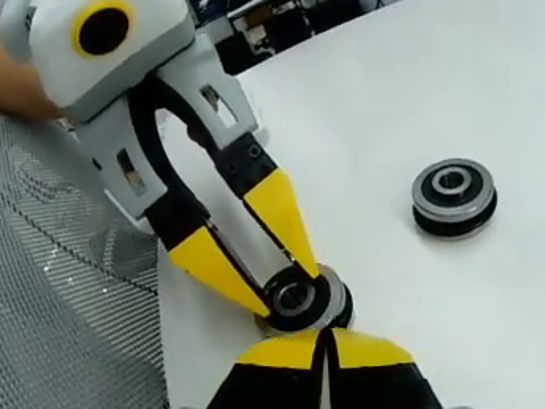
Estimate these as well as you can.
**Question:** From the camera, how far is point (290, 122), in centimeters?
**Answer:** I'd say 32.3 cm.

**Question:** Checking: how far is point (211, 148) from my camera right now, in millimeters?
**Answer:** Estimated at 152 mm.

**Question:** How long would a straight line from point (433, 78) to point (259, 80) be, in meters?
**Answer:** About 0.300 m apart.

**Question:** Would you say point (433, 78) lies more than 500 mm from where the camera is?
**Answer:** no

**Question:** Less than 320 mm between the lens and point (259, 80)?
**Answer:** no

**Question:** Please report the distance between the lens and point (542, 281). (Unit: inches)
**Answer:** 4.1 in.

